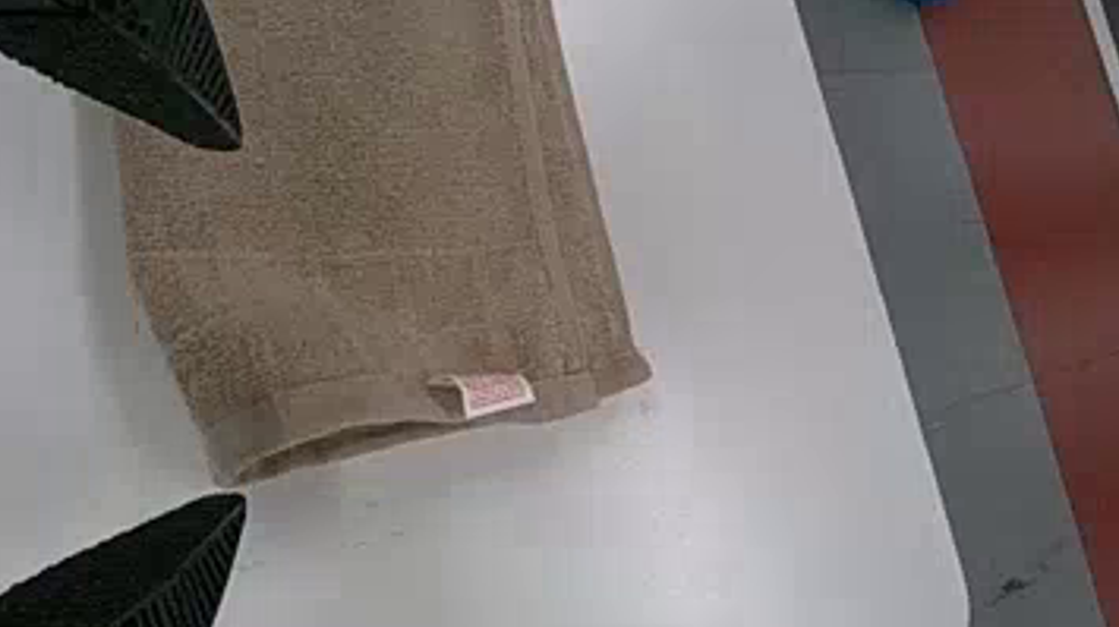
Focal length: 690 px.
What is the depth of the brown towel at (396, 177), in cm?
25.9
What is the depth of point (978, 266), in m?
1.70
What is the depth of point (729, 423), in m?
0.30
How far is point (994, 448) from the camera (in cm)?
159.0
